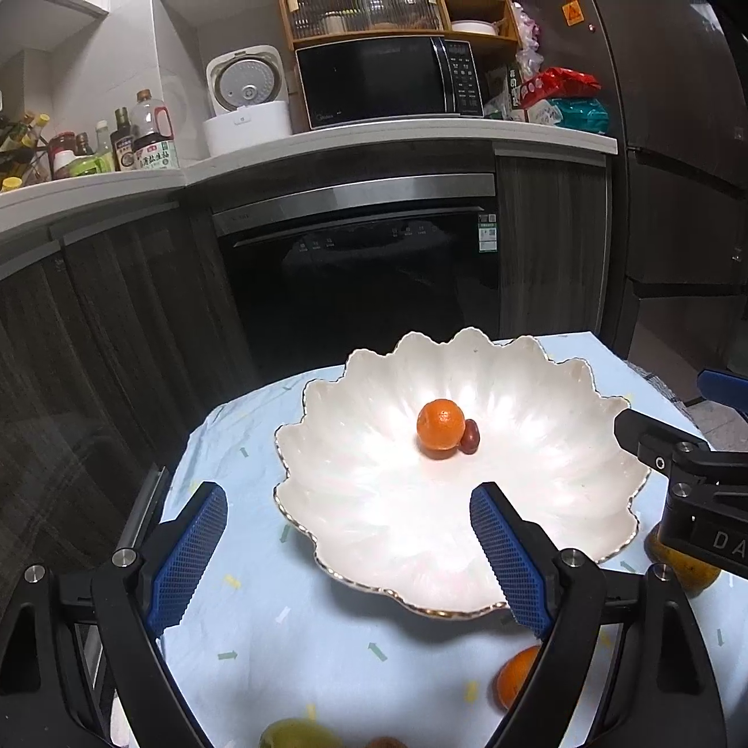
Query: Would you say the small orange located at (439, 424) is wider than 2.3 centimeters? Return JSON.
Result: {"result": true}
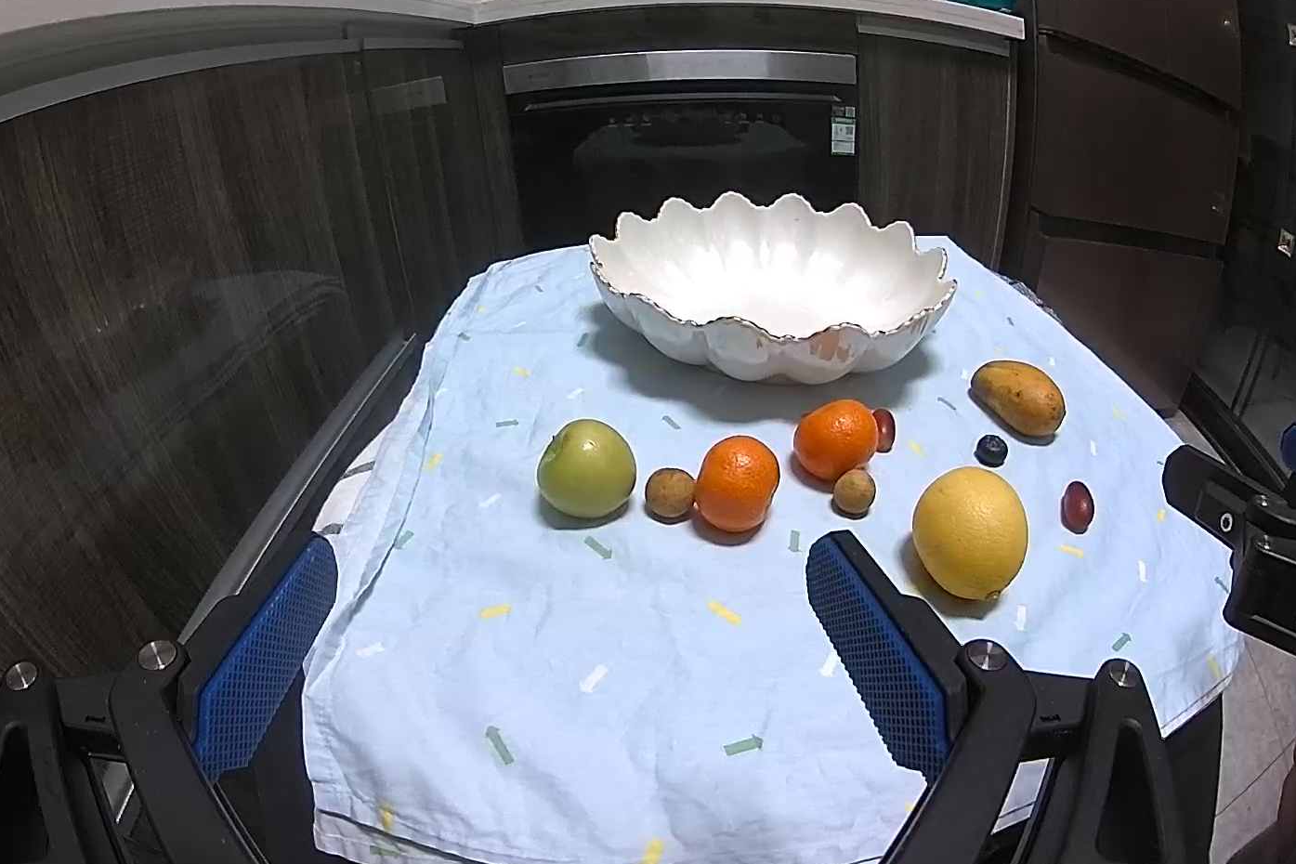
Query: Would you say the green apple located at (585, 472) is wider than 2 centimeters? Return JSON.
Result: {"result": true}
